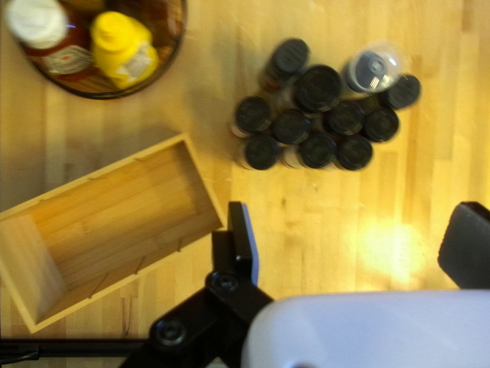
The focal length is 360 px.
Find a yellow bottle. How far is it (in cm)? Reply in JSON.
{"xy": [125, 56], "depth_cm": 40.2}
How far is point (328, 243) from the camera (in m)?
0.55
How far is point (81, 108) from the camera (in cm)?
54.0
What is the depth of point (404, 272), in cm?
55.8
